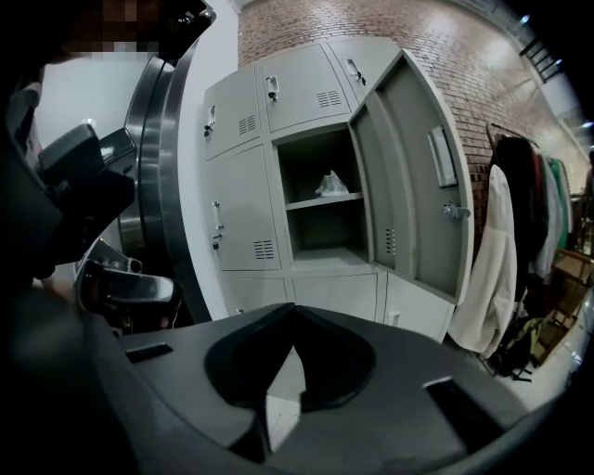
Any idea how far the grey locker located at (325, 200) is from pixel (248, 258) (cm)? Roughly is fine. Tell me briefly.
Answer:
Roughly 34 centimeters in a straight line.
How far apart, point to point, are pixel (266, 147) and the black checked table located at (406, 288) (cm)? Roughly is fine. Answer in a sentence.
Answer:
I can't tell, because I don't see any black checked table.
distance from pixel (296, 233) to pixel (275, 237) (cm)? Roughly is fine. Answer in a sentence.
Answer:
I get 20 centimeters.
